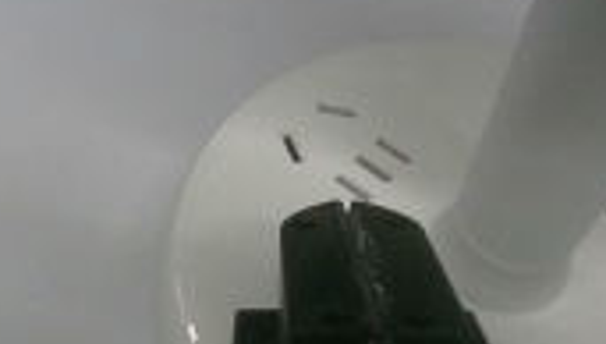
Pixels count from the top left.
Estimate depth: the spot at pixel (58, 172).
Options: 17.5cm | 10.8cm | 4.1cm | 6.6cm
17.5cm
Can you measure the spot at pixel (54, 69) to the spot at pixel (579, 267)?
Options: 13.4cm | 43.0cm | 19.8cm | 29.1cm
13.4cm
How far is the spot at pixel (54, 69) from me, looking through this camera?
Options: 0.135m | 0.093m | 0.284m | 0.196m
0.196m
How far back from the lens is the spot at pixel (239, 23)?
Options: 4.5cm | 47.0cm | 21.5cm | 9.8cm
21.5cm
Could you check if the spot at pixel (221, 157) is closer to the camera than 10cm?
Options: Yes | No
No
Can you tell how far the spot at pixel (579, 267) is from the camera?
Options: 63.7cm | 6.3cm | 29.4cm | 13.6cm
13.6cm
